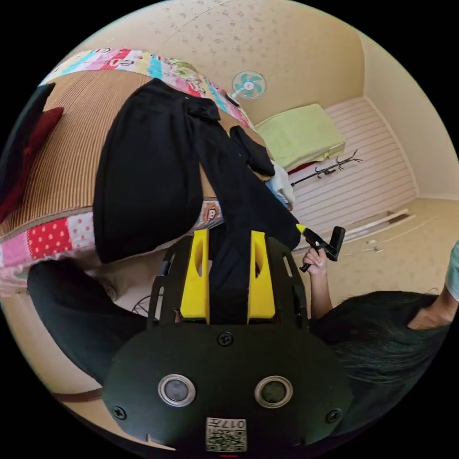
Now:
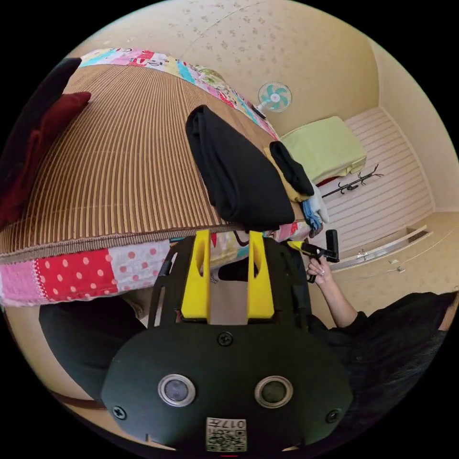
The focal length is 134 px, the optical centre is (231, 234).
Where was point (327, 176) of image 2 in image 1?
[303, 161]
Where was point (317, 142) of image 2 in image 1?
[294, 128]
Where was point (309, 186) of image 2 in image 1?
[269, 167]
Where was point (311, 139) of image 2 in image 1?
[287, 125]
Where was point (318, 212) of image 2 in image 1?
[280, 191]
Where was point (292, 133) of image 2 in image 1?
[269, 120]
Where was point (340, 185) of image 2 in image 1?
[316, 169]
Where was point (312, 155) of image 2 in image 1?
[288, 141]
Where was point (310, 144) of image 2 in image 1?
[286, 130]
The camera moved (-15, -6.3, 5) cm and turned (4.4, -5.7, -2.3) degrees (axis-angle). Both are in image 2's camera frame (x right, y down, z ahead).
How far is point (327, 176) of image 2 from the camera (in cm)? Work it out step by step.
Same point in image 1: (303, 161)
Lens distortion: too large to triangulate
Depth ~ 179.9 cm
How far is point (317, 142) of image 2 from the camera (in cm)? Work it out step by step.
Same point in image 1: (294, 128)
Lens distortion: too large to triangulate
Depth ~ 164.5 cm
